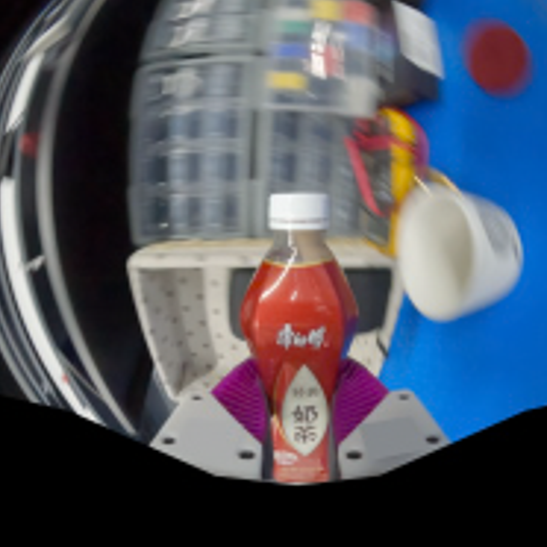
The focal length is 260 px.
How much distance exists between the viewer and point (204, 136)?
31.0 centimetres

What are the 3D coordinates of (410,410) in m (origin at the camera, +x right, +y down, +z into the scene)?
(0.050, 0.054, 0.077)

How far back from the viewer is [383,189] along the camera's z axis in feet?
0.91

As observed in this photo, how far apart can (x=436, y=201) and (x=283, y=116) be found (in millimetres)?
251

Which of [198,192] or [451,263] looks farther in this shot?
[198,192]

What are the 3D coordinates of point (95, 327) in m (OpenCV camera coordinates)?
(-0.264, 0.086, 0.303)

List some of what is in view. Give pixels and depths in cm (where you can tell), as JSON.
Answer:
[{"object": "blue desk", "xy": [527, 145]}, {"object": "bottle", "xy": [295, 336], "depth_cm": 9.6}, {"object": "white cup", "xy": [457, 245], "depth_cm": 17.4}]

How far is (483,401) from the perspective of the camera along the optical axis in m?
0.16

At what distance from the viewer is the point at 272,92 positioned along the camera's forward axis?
10.28 inches

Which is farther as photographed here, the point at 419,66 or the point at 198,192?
the point at 198,192

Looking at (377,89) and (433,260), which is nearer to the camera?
(433,260)

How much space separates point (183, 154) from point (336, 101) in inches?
8.53

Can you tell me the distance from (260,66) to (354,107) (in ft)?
0.49

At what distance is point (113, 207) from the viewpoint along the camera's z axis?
0.37 meters

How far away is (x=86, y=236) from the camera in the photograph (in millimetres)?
289

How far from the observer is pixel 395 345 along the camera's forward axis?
0.34m

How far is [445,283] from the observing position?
168mm

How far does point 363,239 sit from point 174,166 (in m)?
0.29
